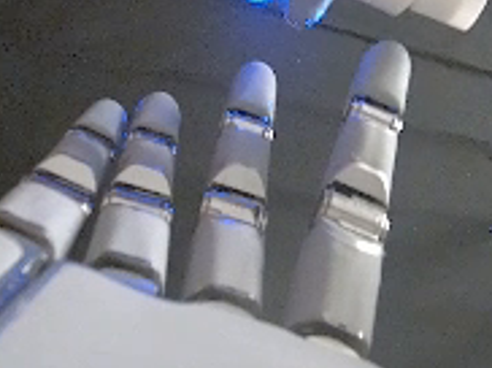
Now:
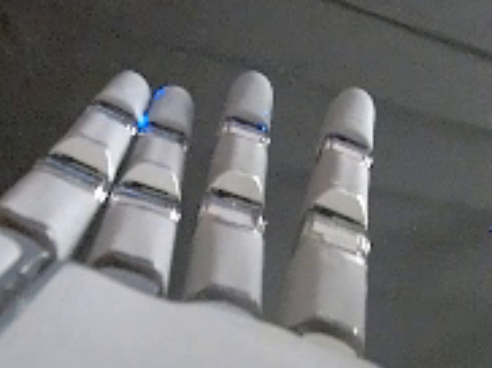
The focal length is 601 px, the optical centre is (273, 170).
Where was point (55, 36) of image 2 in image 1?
[22, 70]
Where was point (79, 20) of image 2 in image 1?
[46, 52]
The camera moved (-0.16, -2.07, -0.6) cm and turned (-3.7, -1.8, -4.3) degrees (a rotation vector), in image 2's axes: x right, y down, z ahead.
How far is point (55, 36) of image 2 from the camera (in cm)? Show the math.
In image 1: (22, 70)
Lens distortion: small, but non-square pixels can throw off triangulation
Estimated depth ≈ 52.4 cm
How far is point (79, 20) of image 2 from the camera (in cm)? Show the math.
In image 1: (46, 52)
Lens distortion: small, but non-square pixels can throw off triangulation
Estimated depth ≈ 53.3 cm
